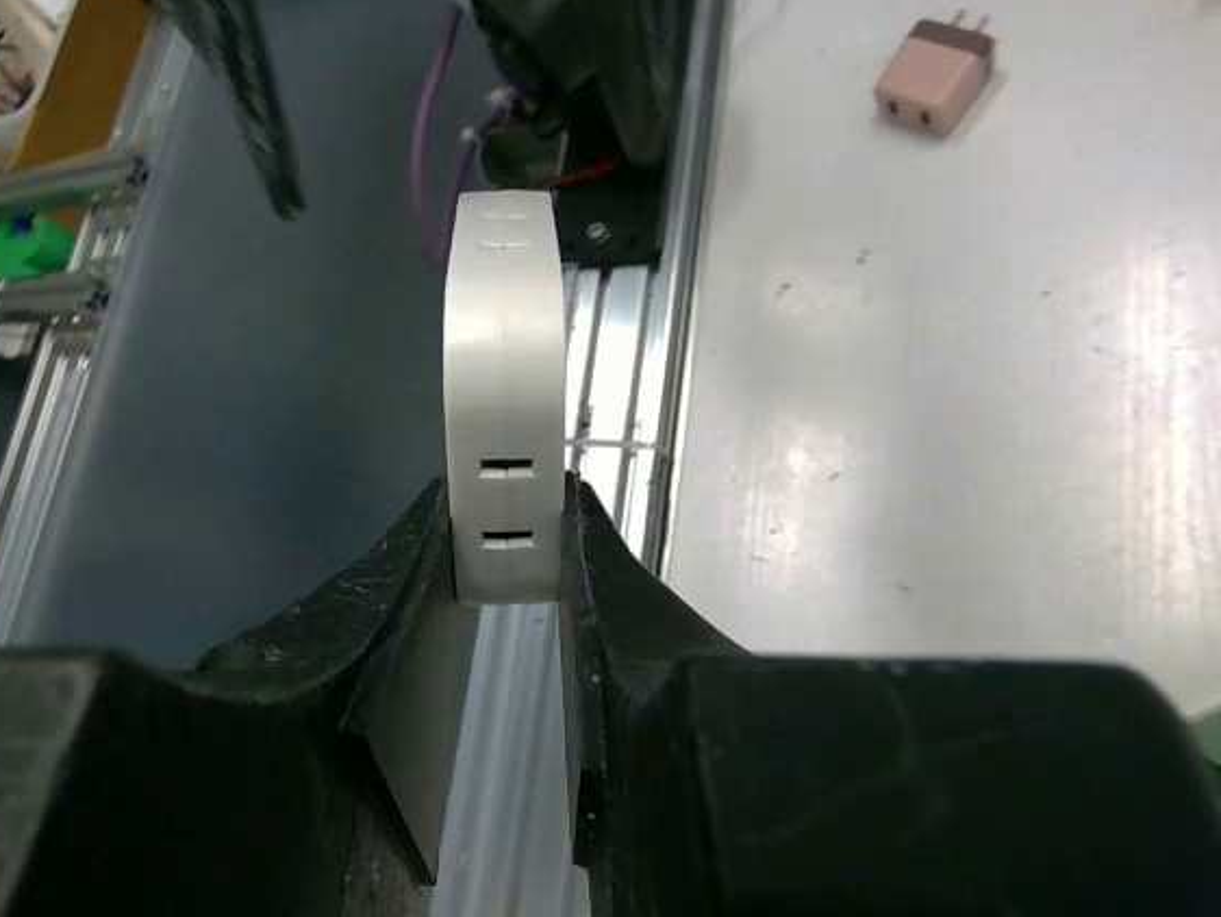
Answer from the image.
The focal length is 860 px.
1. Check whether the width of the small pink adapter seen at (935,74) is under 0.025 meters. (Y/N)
N
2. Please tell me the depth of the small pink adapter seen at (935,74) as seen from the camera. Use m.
0.419 meters
